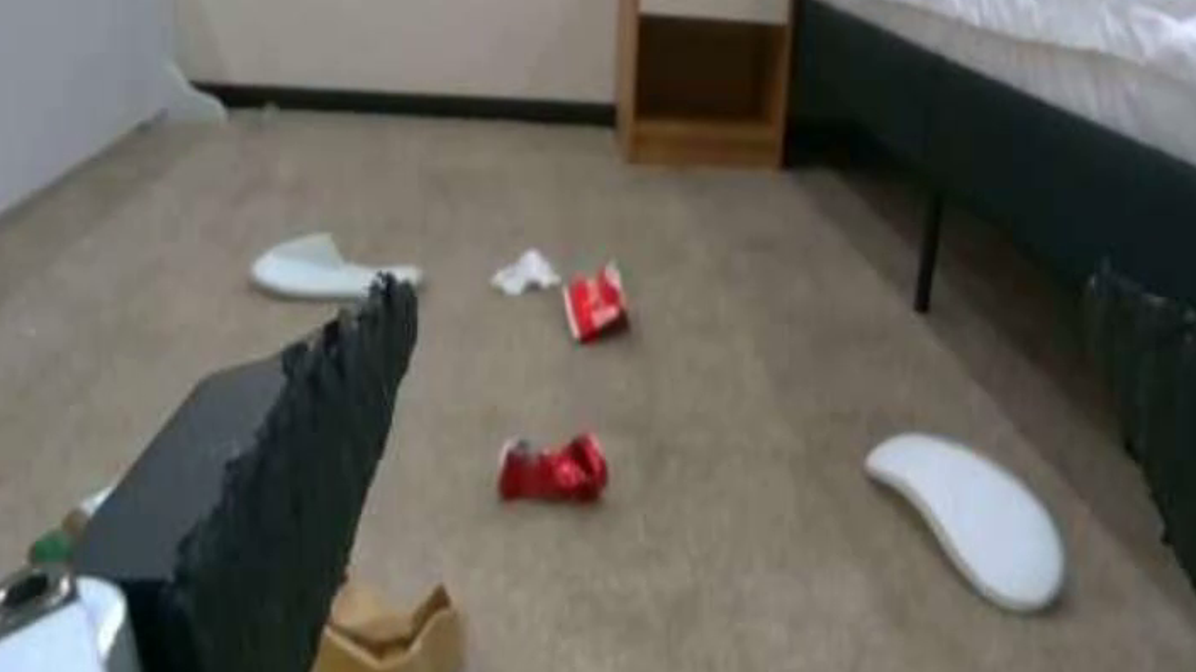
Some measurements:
[request] Determine the physical width of the white slipper at pixel <994, 528>. Measure in m.
[reply] 0.107 meters
[request] How long do you think the white slipper at pixel <994, 528> is (m)?
[reply] 0.234 meters
[request] Camera-to-white slipper at pixel <994, 528> range (m)?
[reply] 0.886 meters
